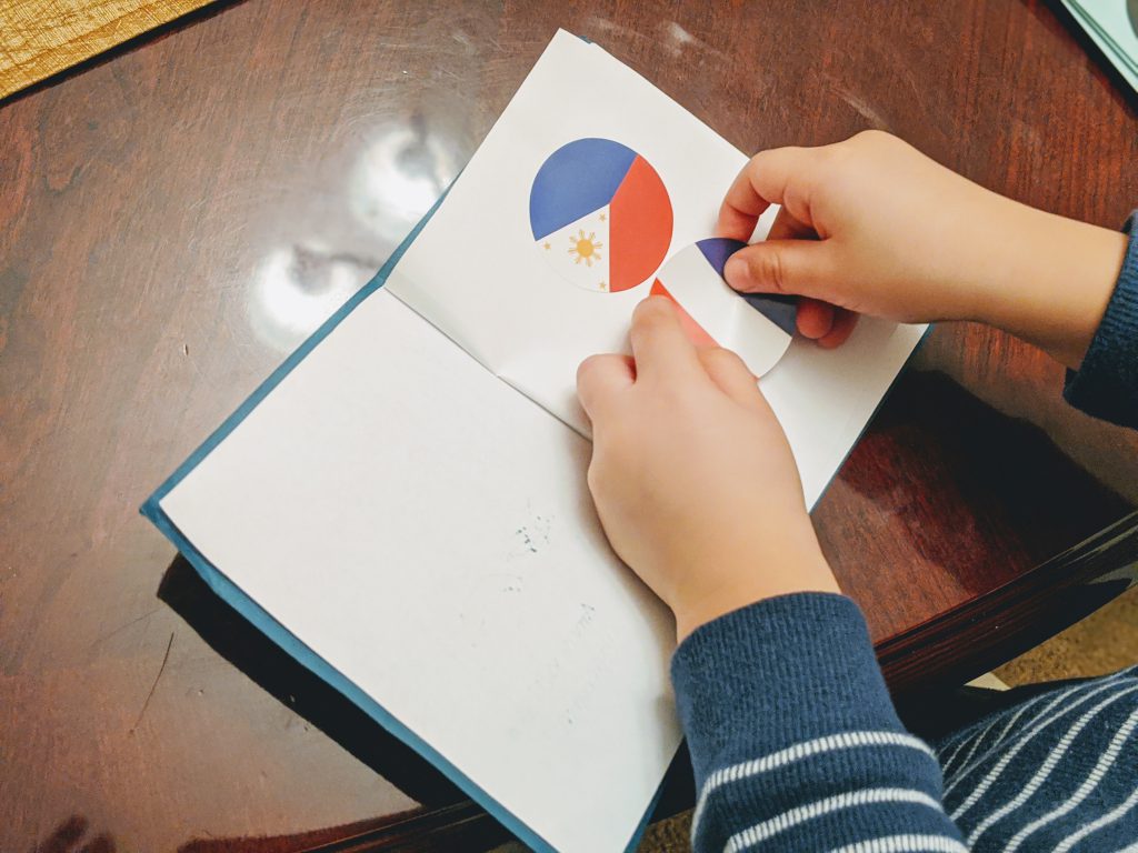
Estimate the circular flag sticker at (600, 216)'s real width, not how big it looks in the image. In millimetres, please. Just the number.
47
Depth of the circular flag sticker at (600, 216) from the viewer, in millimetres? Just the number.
320
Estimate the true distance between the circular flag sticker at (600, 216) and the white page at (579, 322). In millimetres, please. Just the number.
34
